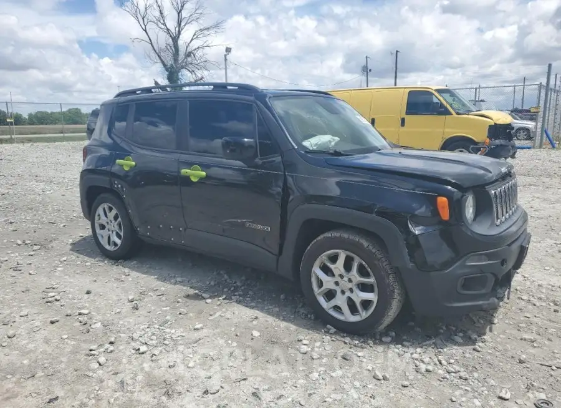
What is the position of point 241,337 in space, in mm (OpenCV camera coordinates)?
(-295, 1009, 3525)

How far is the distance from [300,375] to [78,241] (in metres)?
4.17

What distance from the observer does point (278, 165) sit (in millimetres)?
3787

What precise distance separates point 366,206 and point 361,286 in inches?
24.8

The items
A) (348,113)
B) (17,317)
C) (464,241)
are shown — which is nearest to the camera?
(464,241)

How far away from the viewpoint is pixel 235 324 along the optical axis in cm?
372

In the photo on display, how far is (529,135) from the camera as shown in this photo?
19.6 metres

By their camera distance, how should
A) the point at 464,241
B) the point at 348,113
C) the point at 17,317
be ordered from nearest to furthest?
the point at 464,241
the point at 17,317
the point at 348,113

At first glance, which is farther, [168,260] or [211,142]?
[168,260]

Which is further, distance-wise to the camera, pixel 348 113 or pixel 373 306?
pixel 348 113

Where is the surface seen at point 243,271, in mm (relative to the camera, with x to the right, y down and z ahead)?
(-385, 702, 4824)

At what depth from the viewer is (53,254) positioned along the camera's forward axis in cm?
562

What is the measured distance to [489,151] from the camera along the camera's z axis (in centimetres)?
912

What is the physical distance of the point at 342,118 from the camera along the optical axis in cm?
447

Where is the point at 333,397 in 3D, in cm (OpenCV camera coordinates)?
(32, 116, 280)

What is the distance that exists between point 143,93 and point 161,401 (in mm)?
3414

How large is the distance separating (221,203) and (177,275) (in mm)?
1130

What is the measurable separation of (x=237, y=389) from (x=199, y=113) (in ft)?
8.47

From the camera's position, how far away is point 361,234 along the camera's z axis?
3.37 meters

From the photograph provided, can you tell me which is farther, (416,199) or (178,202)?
(178,202)

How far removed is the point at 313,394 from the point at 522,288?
99.8 inches

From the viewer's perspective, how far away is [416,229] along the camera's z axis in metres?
3.12

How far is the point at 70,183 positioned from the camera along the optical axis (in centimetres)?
1047
